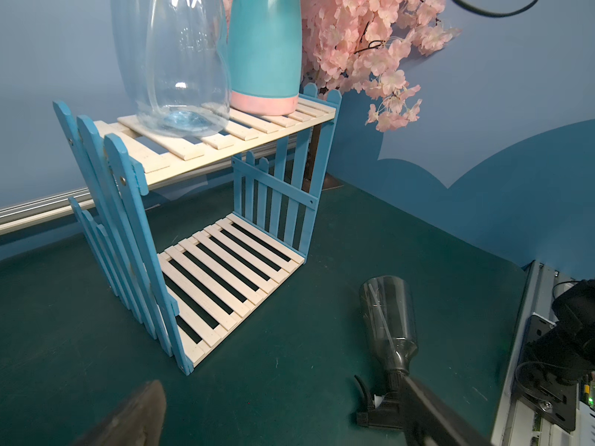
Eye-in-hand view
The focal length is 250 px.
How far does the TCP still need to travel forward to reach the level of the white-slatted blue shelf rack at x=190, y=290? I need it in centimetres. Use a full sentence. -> The white-slatted blue shelf rack at x=190, y=290 lies ahead of the gripper tips, along the gripper axis, by 25.7 centimetres.
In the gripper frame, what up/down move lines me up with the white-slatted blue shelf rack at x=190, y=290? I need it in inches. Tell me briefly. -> Shift 6.4 inches down.
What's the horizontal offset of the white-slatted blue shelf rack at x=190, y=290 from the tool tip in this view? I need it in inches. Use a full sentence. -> The sideways correction needed to align the end effector with the white-slatted blue shelf rack at x=190, y=290 is 5.7 inches left.
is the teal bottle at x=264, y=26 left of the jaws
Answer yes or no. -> yes
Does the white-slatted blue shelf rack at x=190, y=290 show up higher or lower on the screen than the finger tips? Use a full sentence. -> In the picture, the white-slatted blue shelf rack at x=190, y=290 appears higher than the finger tips.
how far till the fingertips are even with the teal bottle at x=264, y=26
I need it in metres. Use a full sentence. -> Ignoring sideways offset, the teal bottle at x=264, y=26 is ahead of the fingertips along the tool axis by 0.226 metres.
